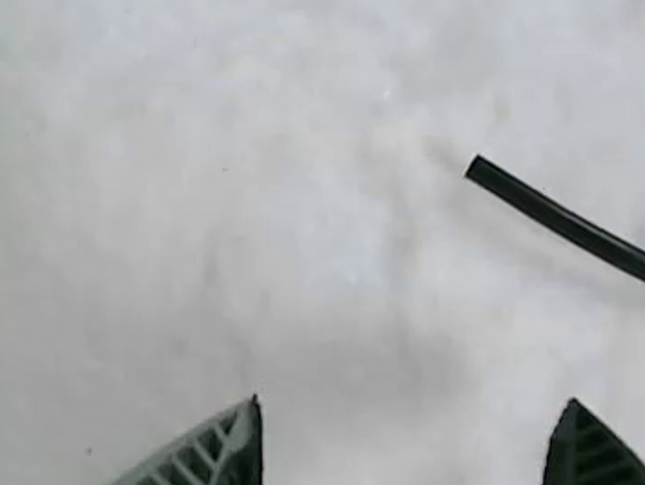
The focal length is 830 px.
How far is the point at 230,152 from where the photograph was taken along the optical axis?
135 mm

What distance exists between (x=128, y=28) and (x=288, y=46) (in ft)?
0.09

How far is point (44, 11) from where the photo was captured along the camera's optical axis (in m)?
0.14

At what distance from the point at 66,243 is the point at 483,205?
0.07 metres

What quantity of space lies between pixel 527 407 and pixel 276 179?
55mm

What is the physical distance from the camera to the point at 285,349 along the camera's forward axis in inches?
5.37

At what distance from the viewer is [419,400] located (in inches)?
5.31

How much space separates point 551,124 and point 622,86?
0.01 m

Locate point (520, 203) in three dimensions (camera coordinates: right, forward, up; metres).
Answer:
(0.031, 0.131, 0.006)

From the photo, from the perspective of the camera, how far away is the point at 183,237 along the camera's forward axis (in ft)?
0.45

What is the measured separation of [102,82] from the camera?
13.6cm

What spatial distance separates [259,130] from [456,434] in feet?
0.19

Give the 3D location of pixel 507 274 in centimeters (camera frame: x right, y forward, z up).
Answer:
(2.9, 13.3, -0.5)

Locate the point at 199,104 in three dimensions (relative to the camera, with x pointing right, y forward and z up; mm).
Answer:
(-20, 135, 22)

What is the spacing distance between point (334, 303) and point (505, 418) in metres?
0.03

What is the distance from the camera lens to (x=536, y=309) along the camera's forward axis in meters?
0.13

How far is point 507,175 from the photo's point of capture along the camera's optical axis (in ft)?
0.43

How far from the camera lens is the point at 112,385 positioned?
5.47 inches
